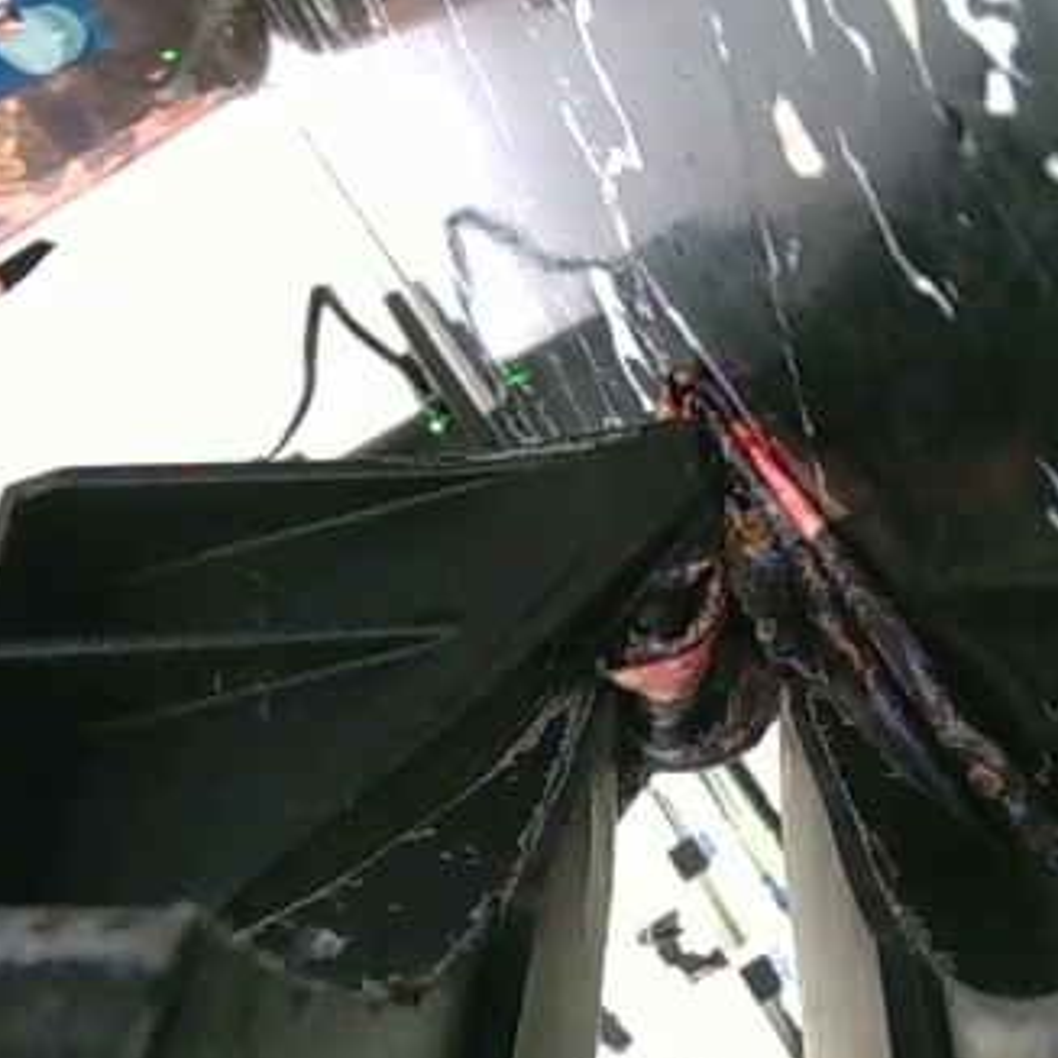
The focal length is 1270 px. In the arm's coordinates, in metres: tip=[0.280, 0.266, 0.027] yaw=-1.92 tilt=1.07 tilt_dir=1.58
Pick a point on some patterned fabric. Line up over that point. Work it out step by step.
Patterned fabric: at (758, 609)
Spot straight below the gripper: (696, 693)
Error right in the image: about -0.004 m
Error up in the image: about 0.003 m
Image right, in the arm's axes = (cos(yaw), sin(yaw)) = (cos(-1.92), sin(-1.92)) = (-0.342, -0.940)
Image up, in the arm's axes = (-sin(yaw), cos(yaw)) = (0.940, -0.342)
Move = error right * image right + error up * image up = -0.004 * (-0.342, -0.940) + 0.003 * (0.940, -0.342) = (0.004, 0.003) m
Goal = tip + move = (0.280, 0.266) + (0.004, 0.003) = (0.284, 0.269) m
Distance to move = sqrt(0.004^2 + 0.003^2) = 0.005 m
Already lined up (within 0.02 m)? 0.005 < 0.02, so yes
